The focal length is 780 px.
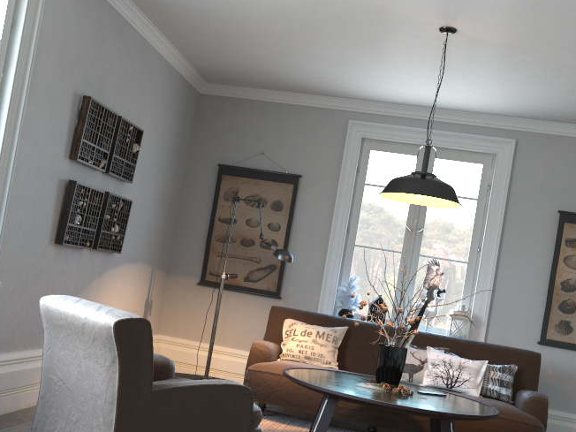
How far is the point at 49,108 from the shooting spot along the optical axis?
455 cm

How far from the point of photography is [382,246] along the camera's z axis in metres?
7.02

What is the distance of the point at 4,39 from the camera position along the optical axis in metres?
4.05

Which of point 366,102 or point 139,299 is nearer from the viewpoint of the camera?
point 139,299

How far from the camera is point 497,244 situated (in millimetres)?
6794

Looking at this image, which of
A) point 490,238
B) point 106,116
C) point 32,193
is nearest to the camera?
point 32,193

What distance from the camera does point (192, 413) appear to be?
328 centimetres

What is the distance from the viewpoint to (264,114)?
286 inches

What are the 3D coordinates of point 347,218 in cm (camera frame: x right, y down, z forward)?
(53, 3, 704)

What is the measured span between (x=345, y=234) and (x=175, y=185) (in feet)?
5.24

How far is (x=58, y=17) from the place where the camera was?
4517 mm

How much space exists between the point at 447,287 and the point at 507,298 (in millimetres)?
500

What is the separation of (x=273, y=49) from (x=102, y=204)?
1.74 metres

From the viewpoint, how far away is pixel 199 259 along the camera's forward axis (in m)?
7.22

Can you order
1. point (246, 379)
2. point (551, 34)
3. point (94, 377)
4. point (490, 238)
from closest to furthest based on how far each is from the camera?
point (94, 377) < point (551, 34) < point (246, 379) < point (490, 238)

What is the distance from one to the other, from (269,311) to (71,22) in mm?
3332

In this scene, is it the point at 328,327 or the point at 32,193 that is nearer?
the point at 32,193

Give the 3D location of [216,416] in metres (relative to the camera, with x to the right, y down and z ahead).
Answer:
(-0.31, 0.87, 3.36)

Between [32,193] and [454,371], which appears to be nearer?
[32,193]

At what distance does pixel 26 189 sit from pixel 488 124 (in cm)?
414

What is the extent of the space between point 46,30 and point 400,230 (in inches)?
146

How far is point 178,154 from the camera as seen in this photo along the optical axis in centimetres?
702

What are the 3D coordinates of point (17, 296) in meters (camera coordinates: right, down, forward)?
(-1.58, 0.47, 4.47)
